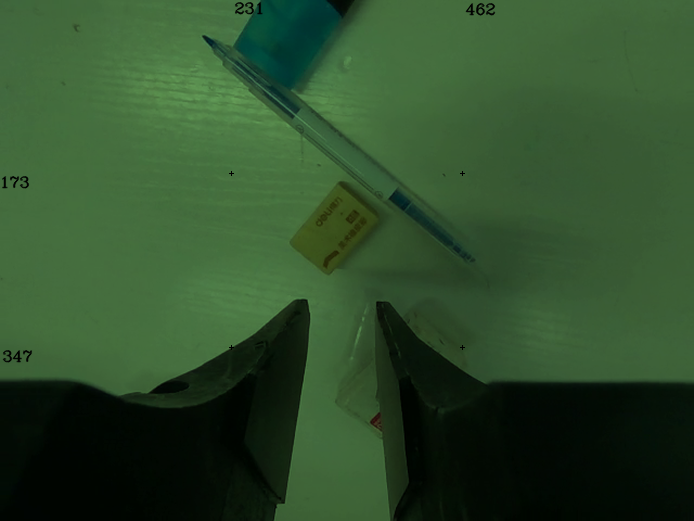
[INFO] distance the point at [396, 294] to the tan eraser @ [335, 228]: 0.042 m.
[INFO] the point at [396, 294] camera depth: 0.188 m.
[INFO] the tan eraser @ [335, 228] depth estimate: 0.171 m.
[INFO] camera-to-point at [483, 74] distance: 0.161 m.
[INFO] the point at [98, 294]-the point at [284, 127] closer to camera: The point at [284, 127].
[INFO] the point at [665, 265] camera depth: 0.176 m.
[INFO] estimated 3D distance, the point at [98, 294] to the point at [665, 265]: 0.253 m.
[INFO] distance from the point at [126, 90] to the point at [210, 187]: 0.051 m.
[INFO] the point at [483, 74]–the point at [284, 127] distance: 0.080 m.
